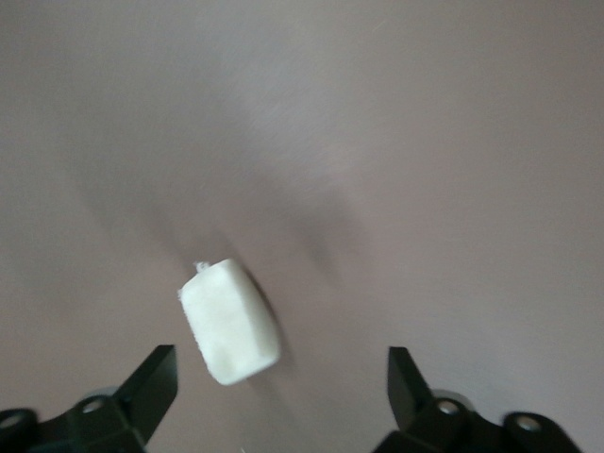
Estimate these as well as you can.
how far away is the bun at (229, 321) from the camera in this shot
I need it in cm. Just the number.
20.3
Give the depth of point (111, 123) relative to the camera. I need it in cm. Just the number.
24.2
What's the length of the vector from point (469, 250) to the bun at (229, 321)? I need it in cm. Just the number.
14.7
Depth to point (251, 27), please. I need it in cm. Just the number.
23.2
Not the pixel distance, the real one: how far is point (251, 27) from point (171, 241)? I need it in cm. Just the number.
14.7
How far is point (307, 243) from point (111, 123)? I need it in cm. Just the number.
15.3
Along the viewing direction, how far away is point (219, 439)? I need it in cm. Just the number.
23.7
